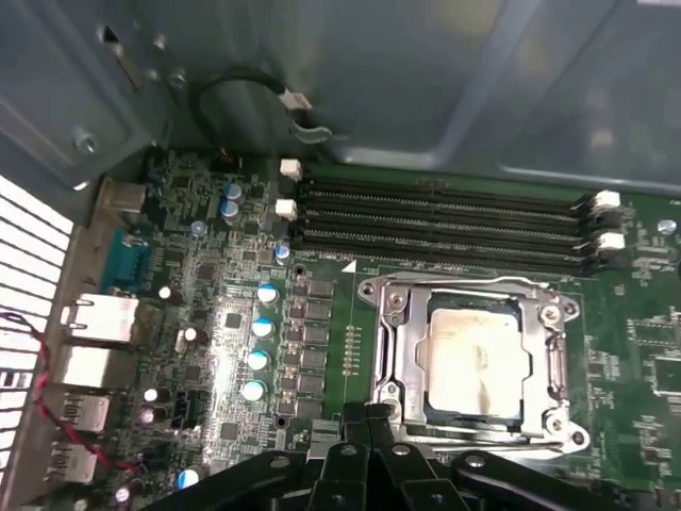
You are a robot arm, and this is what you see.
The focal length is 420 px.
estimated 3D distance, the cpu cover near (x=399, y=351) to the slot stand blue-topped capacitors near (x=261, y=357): 0.059 metres
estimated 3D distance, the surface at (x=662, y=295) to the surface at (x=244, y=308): 0.196 metres
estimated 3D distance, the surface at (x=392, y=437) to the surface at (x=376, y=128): 0.129 metres
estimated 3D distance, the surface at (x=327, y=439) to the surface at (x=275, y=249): 0.084 metres
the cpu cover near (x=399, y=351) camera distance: 0.181 metres
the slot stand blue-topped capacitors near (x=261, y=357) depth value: 0.176 metres
